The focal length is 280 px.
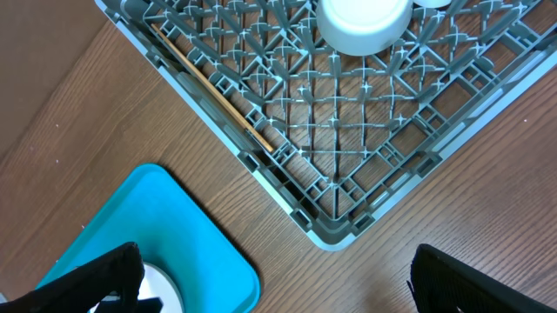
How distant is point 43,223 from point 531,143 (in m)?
0.83

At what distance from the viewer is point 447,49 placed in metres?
0.37

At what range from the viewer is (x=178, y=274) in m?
0.48

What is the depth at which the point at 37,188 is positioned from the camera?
1.839ft

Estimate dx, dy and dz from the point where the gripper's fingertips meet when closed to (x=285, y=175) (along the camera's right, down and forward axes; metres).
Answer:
(0.013, -0.006, 0.322)

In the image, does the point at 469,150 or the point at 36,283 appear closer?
the point at 469,150

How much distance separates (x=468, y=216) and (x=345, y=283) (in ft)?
0.64

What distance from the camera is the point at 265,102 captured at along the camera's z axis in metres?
0.43

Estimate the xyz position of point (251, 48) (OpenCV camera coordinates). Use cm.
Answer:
(-3.8, -16.5, 43.3)

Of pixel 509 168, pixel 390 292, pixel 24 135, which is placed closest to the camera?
pixel 509 168

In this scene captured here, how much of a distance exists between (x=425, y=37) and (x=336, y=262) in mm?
328

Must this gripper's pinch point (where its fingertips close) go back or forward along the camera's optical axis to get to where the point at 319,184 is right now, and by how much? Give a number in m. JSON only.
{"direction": "forward", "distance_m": 0.313}

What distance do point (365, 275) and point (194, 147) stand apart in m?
0.33

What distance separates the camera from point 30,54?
46.5 cm

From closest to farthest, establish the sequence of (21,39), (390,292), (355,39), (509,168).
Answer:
(355,39)
(509,168)
(390,292)
(21,39)

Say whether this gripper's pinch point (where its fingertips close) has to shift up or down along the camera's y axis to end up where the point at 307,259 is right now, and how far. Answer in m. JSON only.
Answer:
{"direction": "down", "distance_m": 0.124}

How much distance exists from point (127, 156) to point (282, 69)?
32.1cm

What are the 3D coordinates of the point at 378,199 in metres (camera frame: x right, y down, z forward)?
(0.119, 0.052, 0.329)

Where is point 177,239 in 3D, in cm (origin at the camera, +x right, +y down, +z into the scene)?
(-16.8, 14.4, 48.2)

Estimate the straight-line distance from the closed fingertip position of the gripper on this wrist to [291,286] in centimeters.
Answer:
38.3

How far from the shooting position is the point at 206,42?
460 mm

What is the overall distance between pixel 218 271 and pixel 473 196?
39.5 centimetres

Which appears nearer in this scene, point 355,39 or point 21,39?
point 355,39

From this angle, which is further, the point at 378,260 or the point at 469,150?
the point at 378,260

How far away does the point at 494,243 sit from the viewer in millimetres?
368

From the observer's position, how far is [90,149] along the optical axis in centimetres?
52.7

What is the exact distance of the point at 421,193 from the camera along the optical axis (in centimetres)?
38.8
